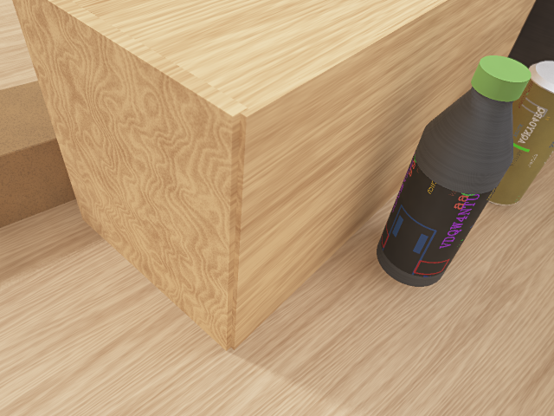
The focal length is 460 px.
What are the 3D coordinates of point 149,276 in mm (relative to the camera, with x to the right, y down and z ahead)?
(-100, 54, 364)

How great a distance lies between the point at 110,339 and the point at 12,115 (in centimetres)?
20.3

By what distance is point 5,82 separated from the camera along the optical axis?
1.741 feet

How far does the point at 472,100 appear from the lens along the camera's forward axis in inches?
11.24

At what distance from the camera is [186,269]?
0.997 ft

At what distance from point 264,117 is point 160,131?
0.06 meters

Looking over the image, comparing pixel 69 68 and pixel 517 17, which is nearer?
pixel 69 68

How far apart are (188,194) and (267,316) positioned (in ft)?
0.48

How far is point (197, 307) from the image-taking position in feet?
1.07

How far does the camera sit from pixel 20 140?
1.190 ft

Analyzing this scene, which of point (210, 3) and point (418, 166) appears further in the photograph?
point (418, 166)

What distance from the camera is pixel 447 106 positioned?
17.05 inches

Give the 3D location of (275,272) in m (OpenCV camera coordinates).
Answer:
(-0.001, 0.044, 0.314)

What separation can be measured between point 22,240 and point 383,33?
324 mm

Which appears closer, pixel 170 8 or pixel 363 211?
pixel 170 8

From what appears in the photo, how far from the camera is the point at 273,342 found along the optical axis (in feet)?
1.12

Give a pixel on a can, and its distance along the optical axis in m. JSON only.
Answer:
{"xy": [530, 134], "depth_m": 0.402}

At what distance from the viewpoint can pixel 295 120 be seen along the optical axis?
22.0cm
